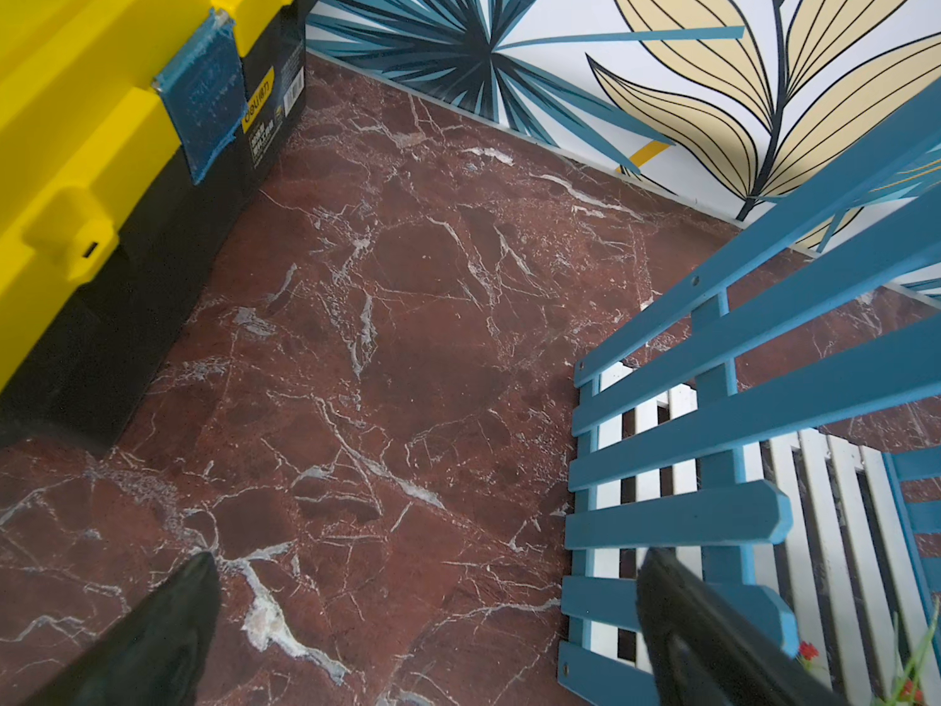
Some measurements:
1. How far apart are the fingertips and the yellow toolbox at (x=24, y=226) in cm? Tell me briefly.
That's about 17.5 cm.
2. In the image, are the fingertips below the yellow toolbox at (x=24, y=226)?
Yes.
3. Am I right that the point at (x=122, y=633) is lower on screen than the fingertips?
Yes.
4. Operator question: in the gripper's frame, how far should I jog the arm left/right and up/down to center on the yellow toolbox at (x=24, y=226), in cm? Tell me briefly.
Go 14.4 cm to the left and 5.0 cm up.
